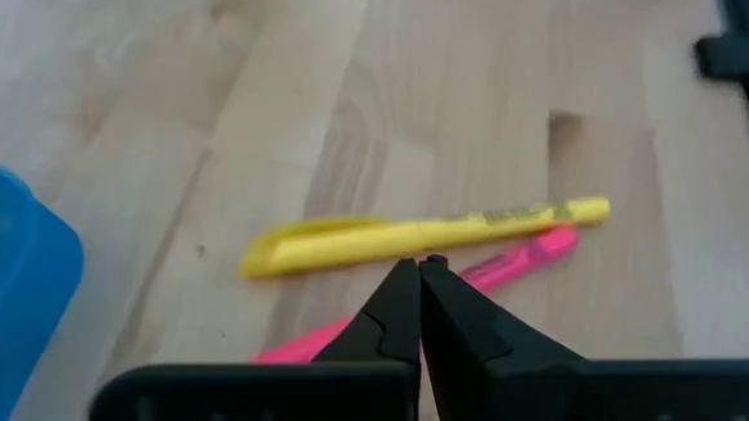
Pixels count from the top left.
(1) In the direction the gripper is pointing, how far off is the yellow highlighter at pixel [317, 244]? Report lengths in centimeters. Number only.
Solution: 3.9
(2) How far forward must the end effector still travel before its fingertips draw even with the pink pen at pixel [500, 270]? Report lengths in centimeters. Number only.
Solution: 3.9
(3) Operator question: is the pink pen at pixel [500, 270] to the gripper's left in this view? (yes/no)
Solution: No.
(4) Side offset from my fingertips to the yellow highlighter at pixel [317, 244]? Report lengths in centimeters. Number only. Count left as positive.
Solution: 3.1
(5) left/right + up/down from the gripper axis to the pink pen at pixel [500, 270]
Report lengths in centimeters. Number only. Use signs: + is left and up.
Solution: [-3.7, -2.2]
